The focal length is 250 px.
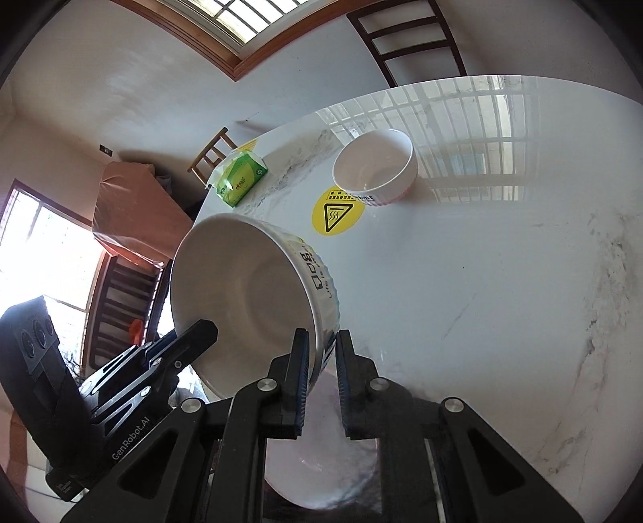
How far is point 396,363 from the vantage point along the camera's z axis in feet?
0.78

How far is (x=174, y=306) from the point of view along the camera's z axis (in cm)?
15.0

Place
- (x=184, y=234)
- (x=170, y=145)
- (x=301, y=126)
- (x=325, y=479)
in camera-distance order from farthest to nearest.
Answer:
(x=184, y=234), (x=170, y=145), (x=301, y=126), (x=325, y=479)

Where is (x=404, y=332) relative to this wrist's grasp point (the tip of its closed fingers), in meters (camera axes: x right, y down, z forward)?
(0.086, 0.026, 0.115)

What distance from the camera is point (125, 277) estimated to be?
2159 millimetres

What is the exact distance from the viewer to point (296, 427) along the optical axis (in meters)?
0.06

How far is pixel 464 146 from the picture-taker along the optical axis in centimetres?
26.8

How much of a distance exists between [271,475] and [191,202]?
2.82 meters

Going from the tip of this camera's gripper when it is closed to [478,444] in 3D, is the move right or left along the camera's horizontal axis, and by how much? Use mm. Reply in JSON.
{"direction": "right", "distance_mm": 45}

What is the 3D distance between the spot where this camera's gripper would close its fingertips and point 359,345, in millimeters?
152

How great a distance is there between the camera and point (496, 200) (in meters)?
0.22

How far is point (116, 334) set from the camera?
2060 millimetres

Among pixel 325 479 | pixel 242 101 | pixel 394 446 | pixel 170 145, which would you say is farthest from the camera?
pixel 170 145

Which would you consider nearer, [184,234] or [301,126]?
[301,126]

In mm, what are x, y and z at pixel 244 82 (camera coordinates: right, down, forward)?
(-389, -972, 944)

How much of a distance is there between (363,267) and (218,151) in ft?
4.81

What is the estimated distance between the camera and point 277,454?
27.1cm

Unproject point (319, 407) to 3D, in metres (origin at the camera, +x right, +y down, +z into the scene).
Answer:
(-0.001, 0.160, 0.266)

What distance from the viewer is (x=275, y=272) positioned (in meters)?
0.17

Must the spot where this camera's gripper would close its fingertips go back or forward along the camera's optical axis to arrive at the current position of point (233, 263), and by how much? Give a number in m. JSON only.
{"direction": "forward", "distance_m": 0.029}

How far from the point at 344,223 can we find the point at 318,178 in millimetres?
129

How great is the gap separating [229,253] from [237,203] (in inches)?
18.55

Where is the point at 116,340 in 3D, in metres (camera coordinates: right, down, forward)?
(-2.350, 0.776, 2.058)

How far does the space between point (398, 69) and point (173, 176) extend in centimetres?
215.7

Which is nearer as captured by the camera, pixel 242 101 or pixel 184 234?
pixel 242 101

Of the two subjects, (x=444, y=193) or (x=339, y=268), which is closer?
(x=444, y=193)
